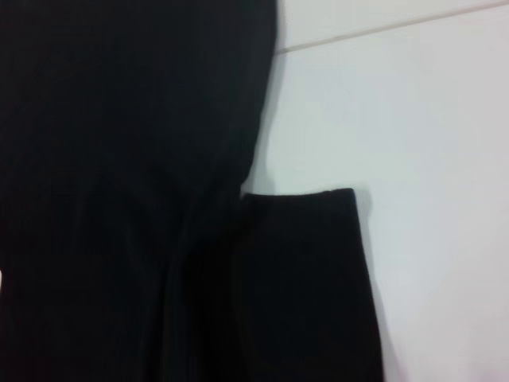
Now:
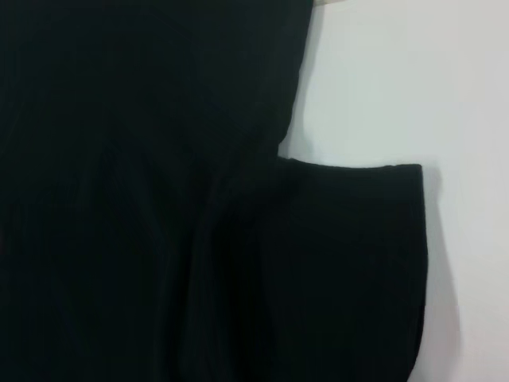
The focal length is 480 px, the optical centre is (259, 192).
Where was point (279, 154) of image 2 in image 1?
[244, 193]
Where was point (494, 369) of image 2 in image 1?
out of view
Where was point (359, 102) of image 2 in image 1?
[314, 142]
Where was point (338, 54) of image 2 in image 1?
[295, 98]
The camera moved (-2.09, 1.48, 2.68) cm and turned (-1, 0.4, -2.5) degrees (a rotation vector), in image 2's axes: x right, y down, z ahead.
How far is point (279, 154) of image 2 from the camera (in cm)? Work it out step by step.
In image 1: (244, 193)
Lens distortion: small
Corrected for the turn = (244, 193) rotated by (1, -0.4, 2.5) degrees = (241, 184)
Disparity in x = 241 − 279 = -38 px
Pixels from centre = 241 − 259 = -18 px
Depth = (focal length × move right − pixels from centre × move ahead) / disparity = (480 × (-2.09) − (-18) × 2.68) / (-38) = (-1003.2 − (-48.24)) / (-38) = -954.96 / (-38) = 25.1 cm
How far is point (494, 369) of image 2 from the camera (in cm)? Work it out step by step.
In image 1: out of view, so can't triangulate
Estimated depth ≈ 18.7 cm
